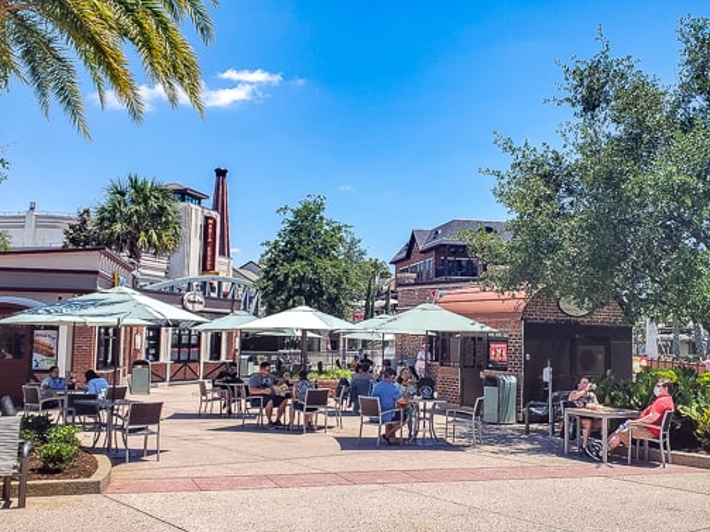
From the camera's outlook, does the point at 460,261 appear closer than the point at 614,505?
No

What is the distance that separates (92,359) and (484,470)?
13.8 m

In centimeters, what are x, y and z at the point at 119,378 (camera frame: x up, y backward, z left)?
(-344, -2602, 718)

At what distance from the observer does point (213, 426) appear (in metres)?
16.7

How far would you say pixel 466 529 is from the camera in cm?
773

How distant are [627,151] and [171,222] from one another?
2279 cm

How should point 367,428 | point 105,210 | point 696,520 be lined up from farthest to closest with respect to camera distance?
point 105,210, point 367,428, point 696,520

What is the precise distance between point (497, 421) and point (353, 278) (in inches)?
668

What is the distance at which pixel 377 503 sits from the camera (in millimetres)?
8939

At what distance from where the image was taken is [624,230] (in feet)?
43.6

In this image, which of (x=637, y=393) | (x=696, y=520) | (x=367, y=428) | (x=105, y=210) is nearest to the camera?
(x=696, y=520)

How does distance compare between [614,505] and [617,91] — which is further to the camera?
[617,91]

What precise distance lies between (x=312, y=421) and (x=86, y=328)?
755cm

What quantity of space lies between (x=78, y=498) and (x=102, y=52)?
552cm

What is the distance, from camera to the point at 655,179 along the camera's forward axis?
488 inches

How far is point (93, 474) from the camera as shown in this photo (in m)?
9.59

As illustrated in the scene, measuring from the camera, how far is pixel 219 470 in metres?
11.0

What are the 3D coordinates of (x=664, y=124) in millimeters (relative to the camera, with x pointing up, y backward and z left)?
(2423, -13895, -5308)

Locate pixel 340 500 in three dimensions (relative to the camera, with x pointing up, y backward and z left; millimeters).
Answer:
(-2541, -9099, 146)

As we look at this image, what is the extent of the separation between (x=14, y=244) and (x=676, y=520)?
51.2 metres

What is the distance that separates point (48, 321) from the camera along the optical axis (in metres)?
14.2

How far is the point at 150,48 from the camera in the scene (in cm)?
1129

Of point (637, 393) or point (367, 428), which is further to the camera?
point (367, 428)
